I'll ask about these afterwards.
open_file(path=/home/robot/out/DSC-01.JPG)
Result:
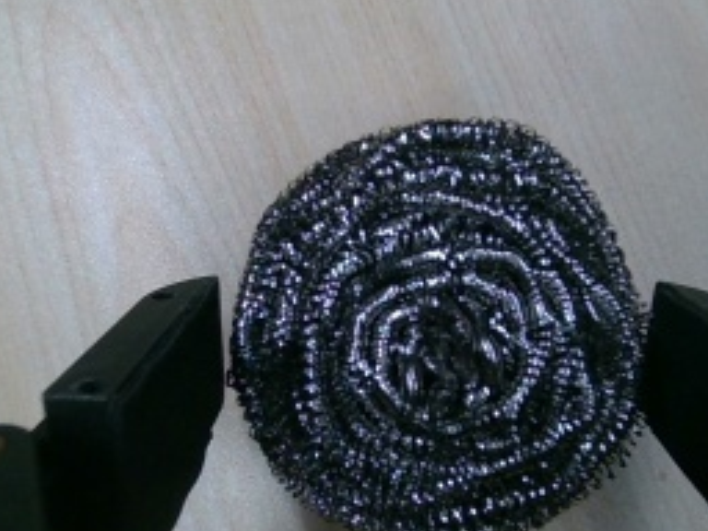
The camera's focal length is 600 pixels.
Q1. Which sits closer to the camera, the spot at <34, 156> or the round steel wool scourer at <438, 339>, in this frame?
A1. the round steel wool scourer at <438, 339>

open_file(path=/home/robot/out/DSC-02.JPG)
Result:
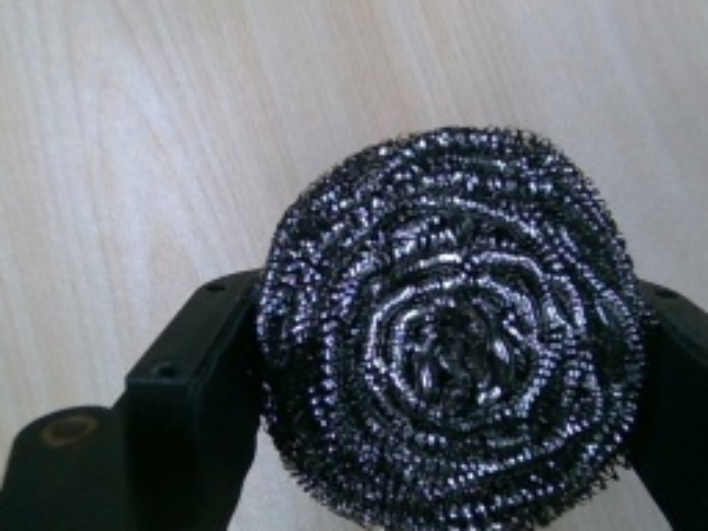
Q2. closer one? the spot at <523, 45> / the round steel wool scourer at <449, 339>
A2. the round steel wool scourer at <449, 339>

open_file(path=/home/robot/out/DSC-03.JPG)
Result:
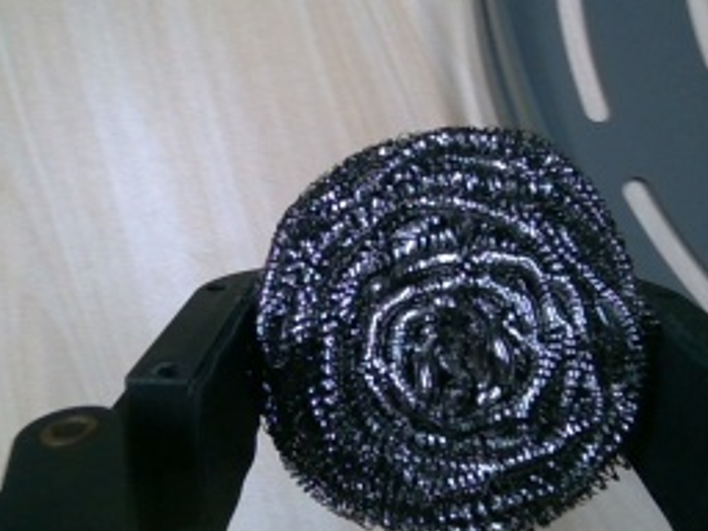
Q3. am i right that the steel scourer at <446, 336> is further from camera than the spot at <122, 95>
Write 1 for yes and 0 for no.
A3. 0

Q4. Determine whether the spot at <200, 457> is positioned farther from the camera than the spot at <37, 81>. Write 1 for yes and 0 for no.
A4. 0

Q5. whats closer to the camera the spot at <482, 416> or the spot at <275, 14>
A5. the spot at <482, 416>

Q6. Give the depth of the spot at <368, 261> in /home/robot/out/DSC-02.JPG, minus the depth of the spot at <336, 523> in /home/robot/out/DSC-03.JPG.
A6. -115 millimetres

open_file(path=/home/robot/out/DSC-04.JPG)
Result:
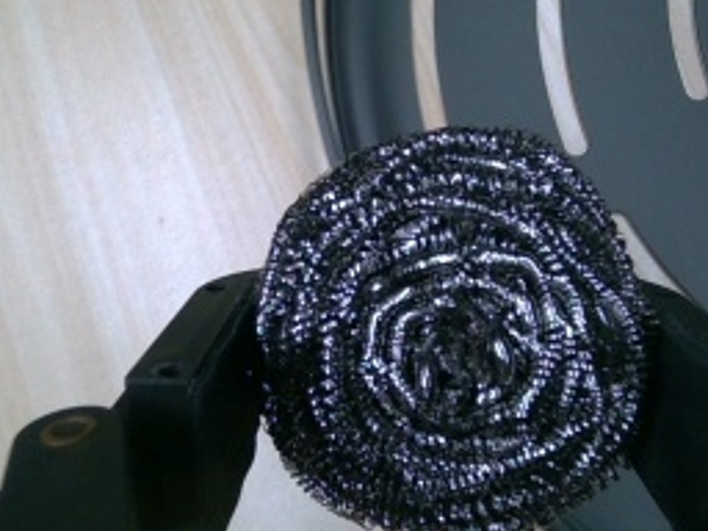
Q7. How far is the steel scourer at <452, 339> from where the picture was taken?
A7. 66 millimetres

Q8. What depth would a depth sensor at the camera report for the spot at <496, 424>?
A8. 66 millimetres

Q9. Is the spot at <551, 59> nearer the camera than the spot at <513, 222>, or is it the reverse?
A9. the spot at <513, 222>

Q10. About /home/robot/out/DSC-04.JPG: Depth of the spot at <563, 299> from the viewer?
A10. 66 millimetres

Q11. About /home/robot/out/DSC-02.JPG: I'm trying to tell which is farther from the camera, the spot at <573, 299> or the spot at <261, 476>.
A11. the spot at <261, 476>

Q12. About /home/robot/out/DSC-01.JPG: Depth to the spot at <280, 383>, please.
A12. 81 millimetres

